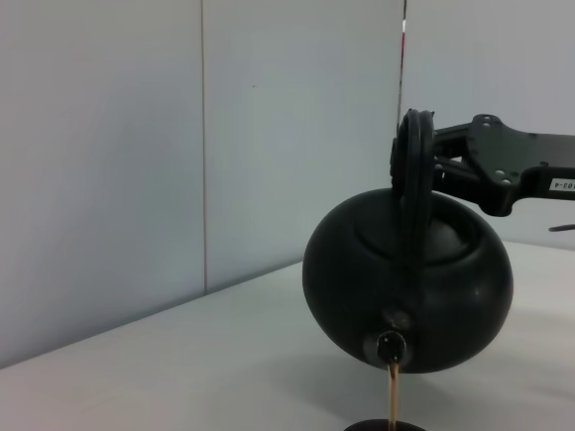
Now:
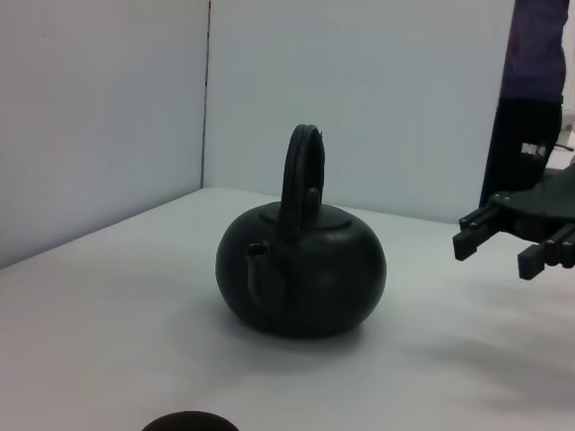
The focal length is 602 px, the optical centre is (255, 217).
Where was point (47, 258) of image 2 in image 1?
[248, 286]
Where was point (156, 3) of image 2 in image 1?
[349, 53]
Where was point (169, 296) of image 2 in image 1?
hidden
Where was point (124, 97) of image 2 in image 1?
[318, 141]
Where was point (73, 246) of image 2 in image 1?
[271, 277]
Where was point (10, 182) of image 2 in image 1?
[220, 217]
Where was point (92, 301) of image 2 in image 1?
[289, 325]
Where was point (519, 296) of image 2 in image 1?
out of view
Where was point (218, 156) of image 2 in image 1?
hidden
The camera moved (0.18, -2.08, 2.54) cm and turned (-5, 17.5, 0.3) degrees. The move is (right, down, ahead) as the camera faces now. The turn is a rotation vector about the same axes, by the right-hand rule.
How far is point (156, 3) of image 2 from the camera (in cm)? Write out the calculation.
In image 1: (349, 53)
Lens distortion: small
With the camera's turn undone = (349, 53) rotated by (5, -17.5, -0.3) degrees = (163, -5)
Shift in y = -5 - 3 = -8 px, too small to triangulate
Depth ≈ 73.8 cm
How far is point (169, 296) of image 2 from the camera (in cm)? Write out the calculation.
In image 1: hidden, so can't triangulate
Depth ≈ 52.9 cm
